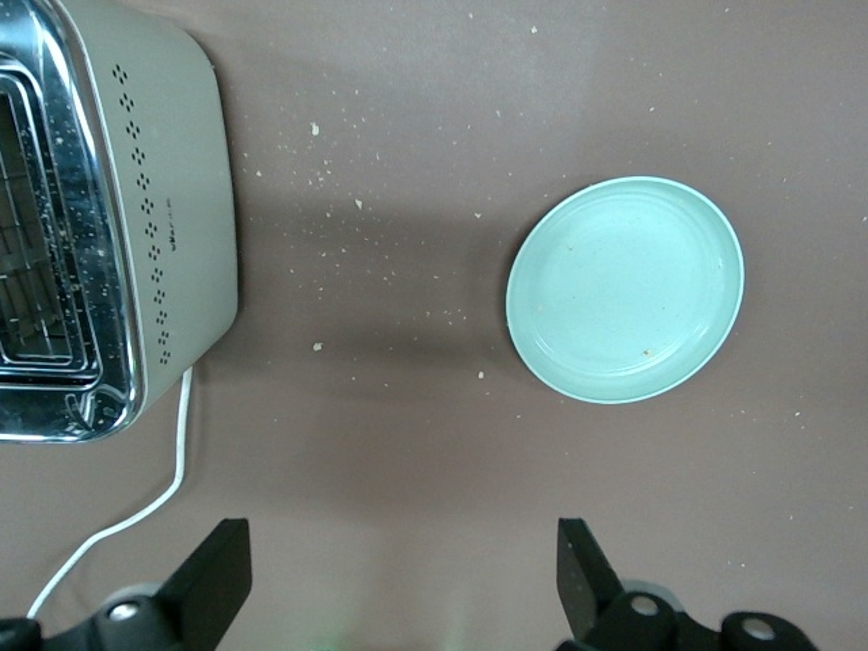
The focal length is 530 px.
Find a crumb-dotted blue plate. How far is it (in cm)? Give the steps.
Position in the image: (625, 290)
Edges: (538, 377), (712, 203)
Span in pixels = √((712 - 538)² + (377 - 203)²) = 246 px
Actual span ≈ 20.2 cm
Depth = focal length × actual span / span in pixels = 530 × 20.2 / 246 = 43.5 cm
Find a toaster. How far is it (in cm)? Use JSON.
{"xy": [118, 265], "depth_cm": 26.9}
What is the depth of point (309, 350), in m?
0.481
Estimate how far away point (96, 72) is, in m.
0.247
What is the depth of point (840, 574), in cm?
58.6
